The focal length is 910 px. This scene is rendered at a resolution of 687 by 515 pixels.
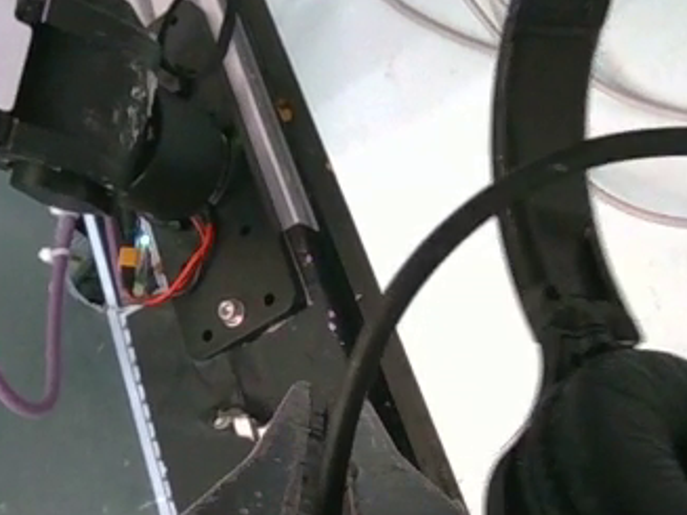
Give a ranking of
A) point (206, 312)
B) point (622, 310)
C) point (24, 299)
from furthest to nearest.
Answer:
point (24, 299) > point (206, 312) > point (622, 310)

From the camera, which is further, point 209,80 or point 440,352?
point 209,80

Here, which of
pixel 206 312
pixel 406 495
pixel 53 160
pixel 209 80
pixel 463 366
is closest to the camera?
pixel 406 495

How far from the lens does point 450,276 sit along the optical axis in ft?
1.351

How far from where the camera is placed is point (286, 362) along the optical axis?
1.450ft

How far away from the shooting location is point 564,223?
0.202 metres

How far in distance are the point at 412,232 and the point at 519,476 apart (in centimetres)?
27.3

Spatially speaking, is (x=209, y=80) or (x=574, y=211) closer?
(x=574, y=211)

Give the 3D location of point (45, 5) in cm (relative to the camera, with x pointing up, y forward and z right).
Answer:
(10.0, 36.0, -11.9)

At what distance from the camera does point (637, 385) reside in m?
0.163

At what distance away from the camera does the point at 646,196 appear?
0.376m

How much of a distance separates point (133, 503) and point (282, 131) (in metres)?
0.211

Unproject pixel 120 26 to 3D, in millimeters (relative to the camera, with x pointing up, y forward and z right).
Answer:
(96, 380, -93)

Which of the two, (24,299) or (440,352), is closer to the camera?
(440,352)

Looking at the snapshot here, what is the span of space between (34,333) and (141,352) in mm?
88

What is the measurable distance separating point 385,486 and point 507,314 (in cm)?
30.7

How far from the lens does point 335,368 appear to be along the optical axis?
0.428 m

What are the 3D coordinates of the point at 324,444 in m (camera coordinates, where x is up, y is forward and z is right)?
(-0.023, 0.110, -0.002)

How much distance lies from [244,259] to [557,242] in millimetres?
276

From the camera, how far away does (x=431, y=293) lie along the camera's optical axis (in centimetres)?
41.4

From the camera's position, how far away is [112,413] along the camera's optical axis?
489 millimetres

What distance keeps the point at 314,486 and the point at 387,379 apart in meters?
0.332

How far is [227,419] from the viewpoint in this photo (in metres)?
0.447
